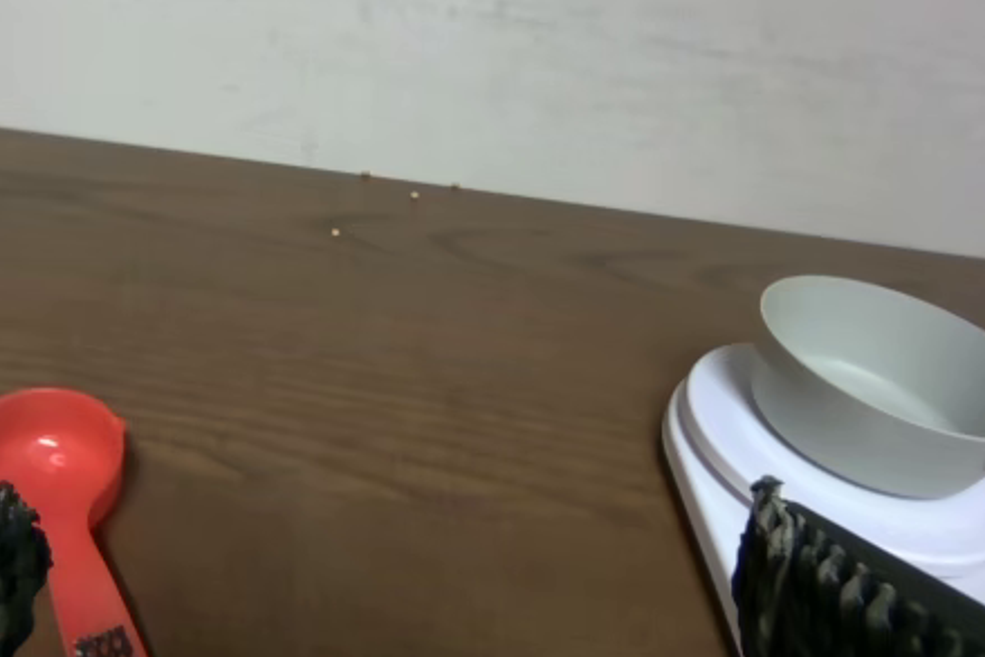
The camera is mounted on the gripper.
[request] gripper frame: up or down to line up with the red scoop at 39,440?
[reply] down
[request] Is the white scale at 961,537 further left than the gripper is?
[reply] no
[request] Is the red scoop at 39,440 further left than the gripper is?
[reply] yes
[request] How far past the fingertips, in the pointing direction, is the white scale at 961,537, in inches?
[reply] 5.6 inches
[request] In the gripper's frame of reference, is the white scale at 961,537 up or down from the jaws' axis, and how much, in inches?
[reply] down: 5.6 inches
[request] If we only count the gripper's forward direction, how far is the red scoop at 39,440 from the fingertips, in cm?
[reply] 16.7 centimeters
